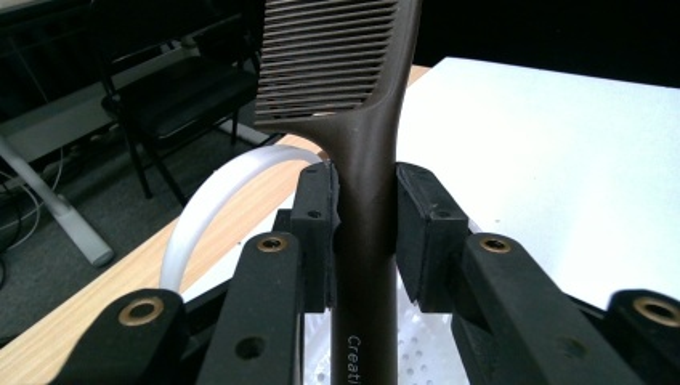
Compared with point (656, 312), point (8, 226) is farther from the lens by 50.7 inches.
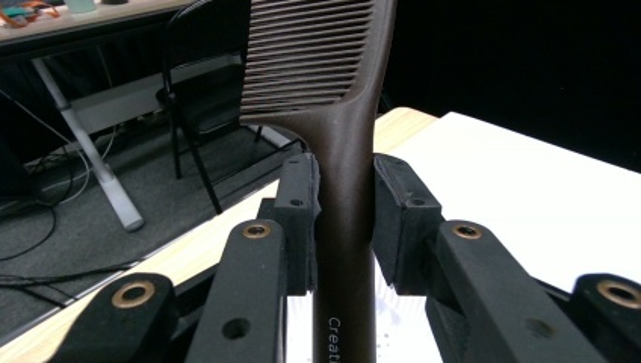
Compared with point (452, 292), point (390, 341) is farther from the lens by 7.9 inches.
